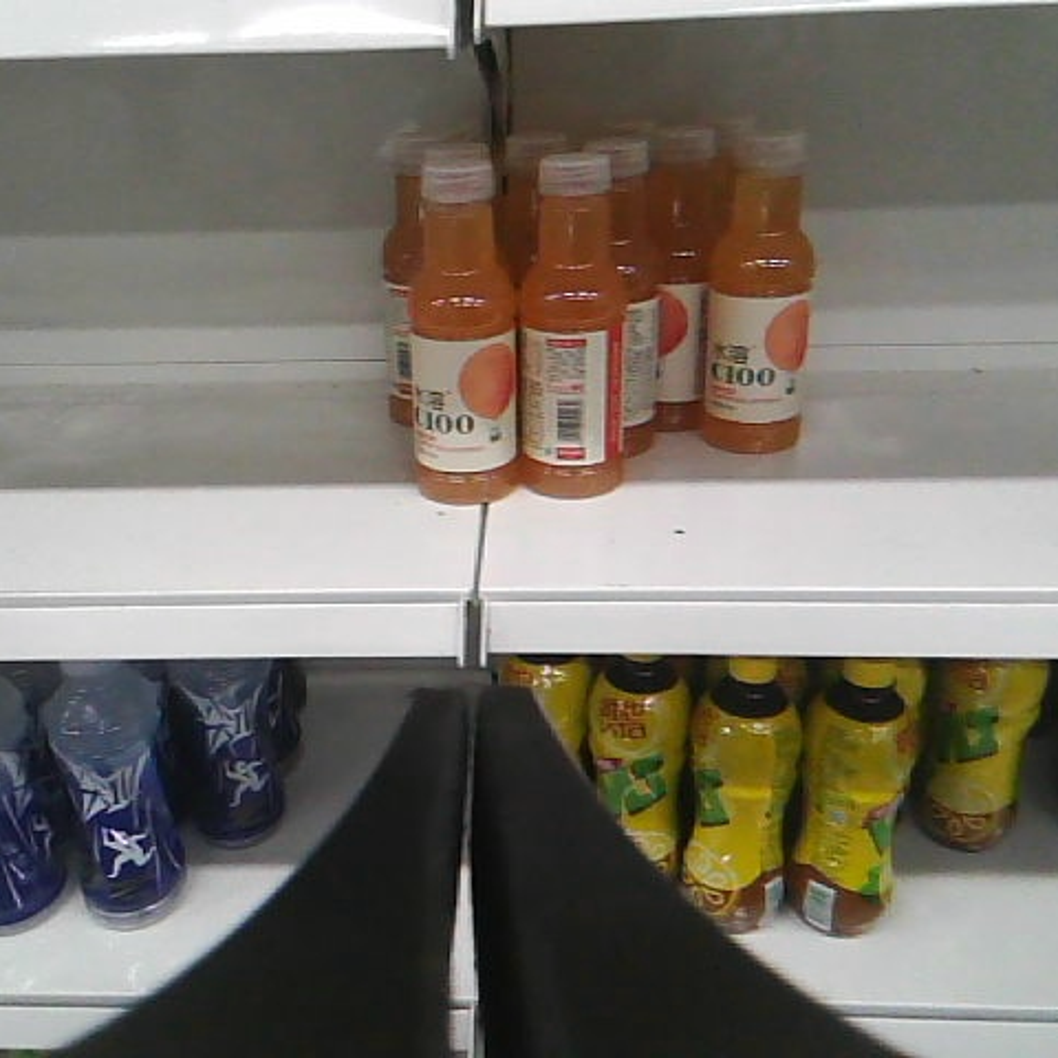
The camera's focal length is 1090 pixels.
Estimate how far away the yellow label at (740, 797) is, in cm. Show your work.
Real span ≈ 5.5 cm
Opposite edges: (695, 790), (785, 804)
Span in pixels = √((785 - 695)² + (804 - 790)²) = 91 px
Depth = focal length · real span / span in pixels = 1090 · 5.5 / 91 = 65.9 cm
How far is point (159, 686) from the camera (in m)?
0.748
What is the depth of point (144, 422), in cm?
80.5
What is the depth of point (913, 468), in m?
0.679
